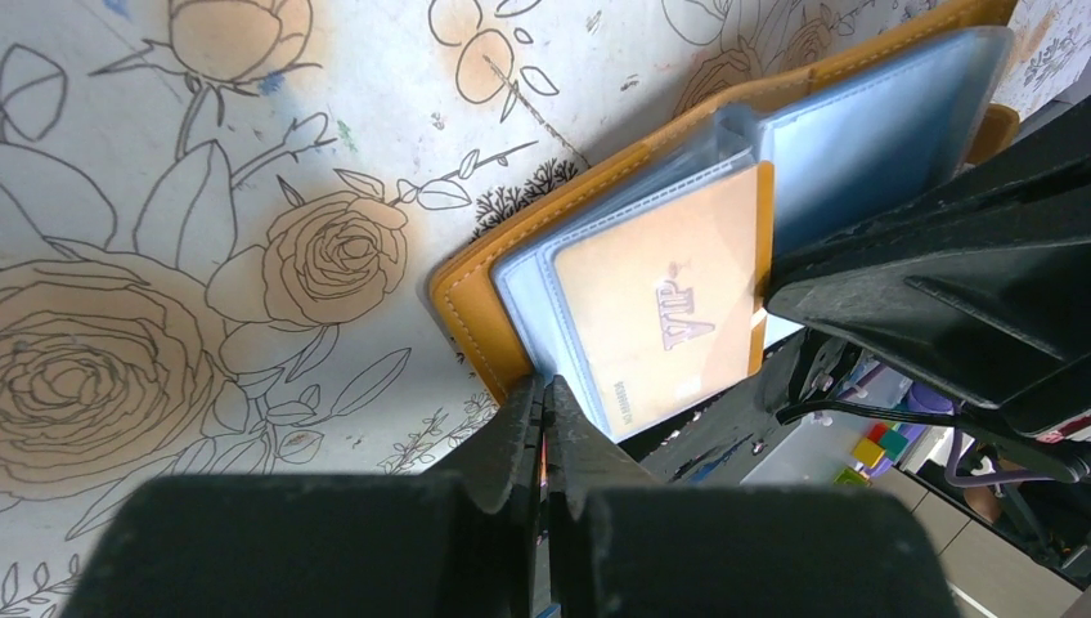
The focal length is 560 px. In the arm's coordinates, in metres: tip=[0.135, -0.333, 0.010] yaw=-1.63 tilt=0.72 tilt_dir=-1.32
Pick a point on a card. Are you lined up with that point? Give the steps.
Card: at (660, 277)
Where the gripper would land if it went straight down: (530, 376)
Error right in the image ≈ 0.026 m
Error up in the image ≈ 0.031 m
Image right, in the arm's axes = (cos(yaw), sin(yaw)) = (cos(-1.63), sin(-1.63)) = (-0.059, -0.998)
Image up, in the arm's axes = (-sin(yaw), cos(yaw)) = (0.998, -0.059)
Move = error right * image right + error up * image up = 0.026 * (-0.059, -0.998) + 0.031 * (0.998, -0.059) = (0.029, -0.028) m
Target = tip + move = (0.135, -0.333) + (0.029, -0.028) = (0.164, -0.361) m
Length of the move = sqrt(0.029^2 + (-0.028)^2) = 0.040 m
Lined up (within 0.02 m)? 0.040 >= 0.02, so no
